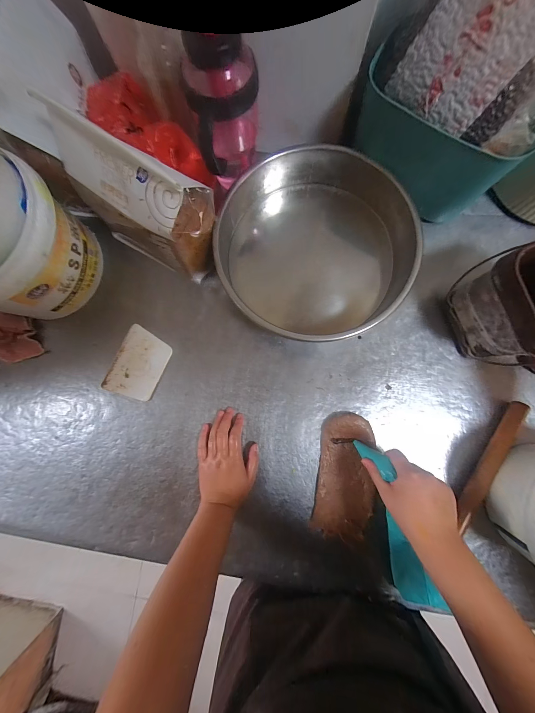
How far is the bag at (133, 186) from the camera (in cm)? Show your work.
Opposite edges: (28, 92), (214, 200)
Actual size ≈ 32.1 cm
Size in pixels = sqrt((214 - 28)^2 + (200 - 92)^2) = 215 px
Focal length ≈ 250 px
Depth = focal length * actual size / size in pixels = 250 * 32.1 / 215 = 37.3 cm
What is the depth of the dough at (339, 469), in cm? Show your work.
Opposite edges: (353, 413), (339, 539)
Actual size ≈ 21.8 cm
Size in pixels = sqrt((353 - 339)^2 + (539 - 413)^2) = 127 px
Depth = focal length * actual size / size in pixels = 250 * 21.8 / 127 = 42.9 cm
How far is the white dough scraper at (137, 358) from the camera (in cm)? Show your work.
Opposite edges: (154, 335), (123, 397)
Actual size ≈ 12.9 cm
Size in pixels = sqrt((154 - 123)^2 + (397 - 335)^2) = 69 px
Depth = focal length * actual size / size in pixels = 250 * 12.9 / 69 = 46.7 cm
